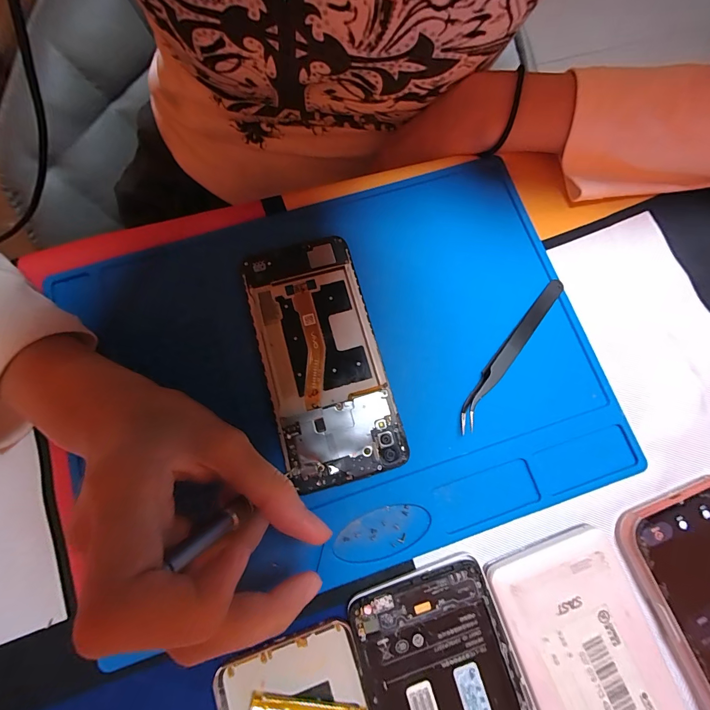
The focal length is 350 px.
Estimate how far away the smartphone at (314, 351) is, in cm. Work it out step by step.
Edges: (289, 245), (354, 481)
Real size parallel to the image plane ≈ 15.1 cm
Size in pixels = sqrt((354 - 289)^2 + (481 - 245)^2) = 245 px
Distance = focal length * real size / size in pixels = 350 * 15.1 / 245 = 21.6 cm
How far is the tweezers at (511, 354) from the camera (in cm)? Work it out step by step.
Edges: (559, 279), (460, 431)
Real size parallel to the image plane ≈ 11.3 cm
Size in pixels = sqrt((559 - 460)^2 + (431 - 279)^2) = 181 px
Distance = focal length * real size / size in pixels = 350 * 11.3 / 181 = 21.9 cm
